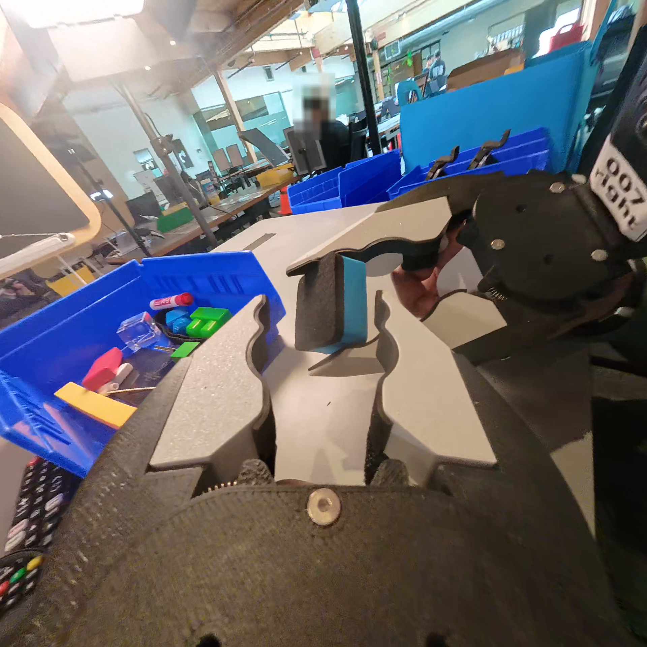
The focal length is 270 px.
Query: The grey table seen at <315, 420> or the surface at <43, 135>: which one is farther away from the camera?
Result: I'd go with the surface at <43, 135>.
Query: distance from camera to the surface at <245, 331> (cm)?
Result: Depth: 10 cm.
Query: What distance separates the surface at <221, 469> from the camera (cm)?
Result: 6 cm, roughly.
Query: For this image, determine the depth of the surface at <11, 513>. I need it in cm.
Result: Approximately 24 cm.
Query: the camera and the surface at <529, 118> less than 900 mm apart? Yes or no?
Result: yes
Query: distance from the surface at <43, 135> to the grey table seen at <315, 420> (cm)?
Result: Roughly 700 cm.
